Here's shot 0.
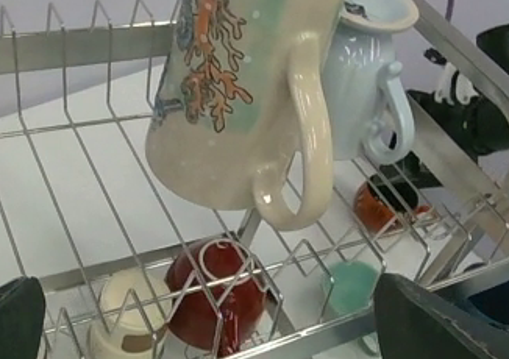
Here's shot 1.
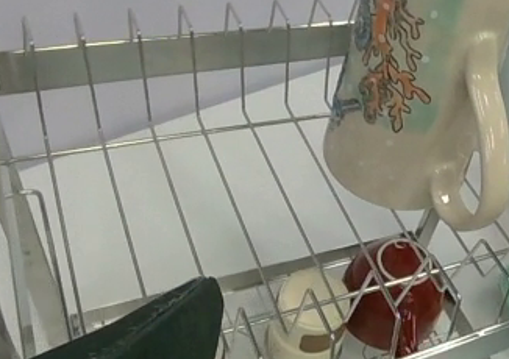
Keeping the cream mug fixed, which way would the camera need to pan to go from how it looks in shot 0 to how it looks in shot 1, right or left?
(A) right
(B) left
B
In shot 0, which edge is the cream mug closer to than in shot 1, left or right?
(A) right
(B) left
B
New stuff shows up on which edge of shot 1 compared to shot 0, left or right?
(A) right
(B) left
B
